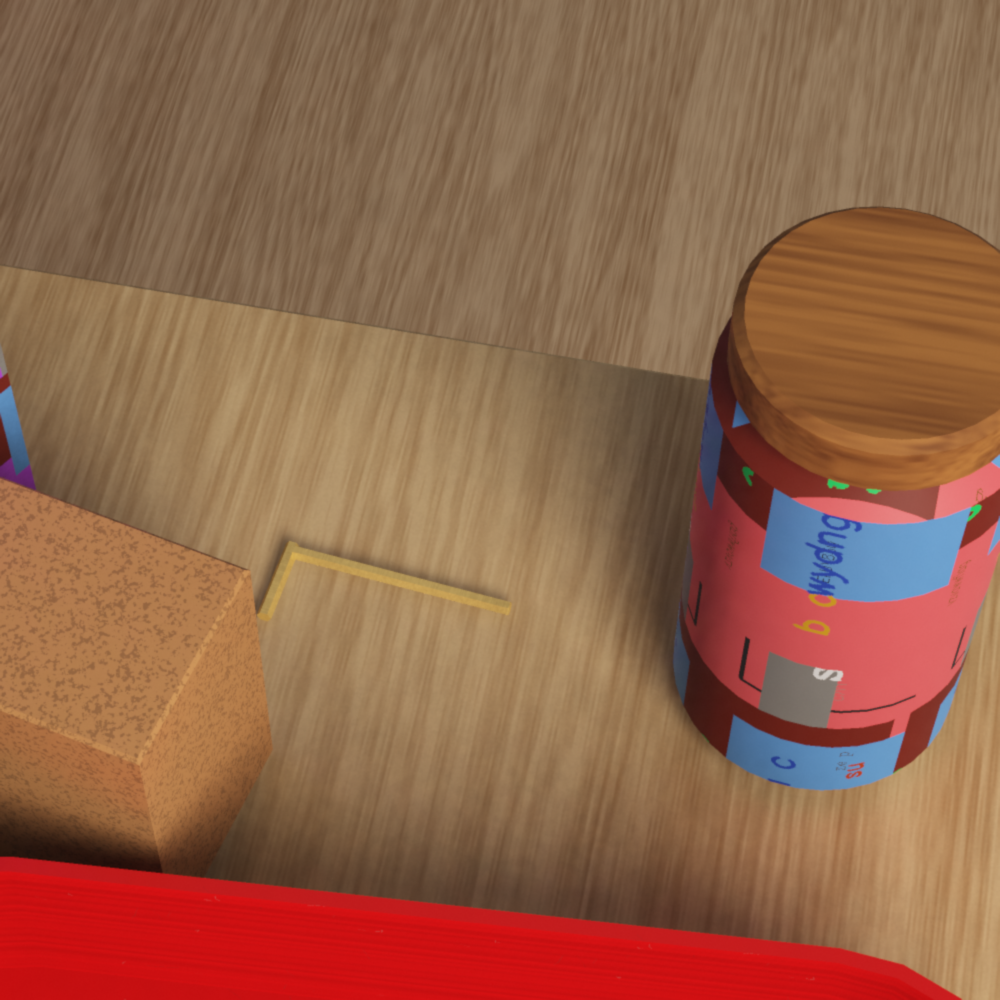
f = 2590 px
Prompt: For my depth test, please say which of the jar at 844,498 and pixel 262,783 is the farther object.
[A] the jar at 844,498 [B] pixel 262,783
Response: [B]

Prompt: For my depth test, please say which of the hex key at 369,573 and pixel 765,220 is the farther object.
[A] the hex key at 369,573 [B] pixel 765,220
Response: [B]

Prompt: For my depth test, please say which of pixel 834,603 and pixel 332,218 is the farther object.
[A] pixel 332,218 [B] pixel 834,603
Response: [A]

Prompt: For my depth test, please say which of pixel 855,977 and pixel 968,223 is the farther object.
[A] pixel 855,977 [B] pixel 968,223
Response: [B]

Prompt: Estimate, in the real 3D scene, the distance from the jar at 844,498 to pixel 765,220.
[A] 438 cm [B] 74 cm [C] 133 cm [D] 242 cm
Response: [C]

Prompt: how far is it the hex key at 369,573 to pixel 152,937
[A] 35 cm [B] 11 cm [C] 19 cm
Response: [B]

Prompt: Need depth of pixel 152,937 from the camera.
[A] 73 cm [B] 36 cm [C] 51 cm [D] 104 cm
Response: [C]

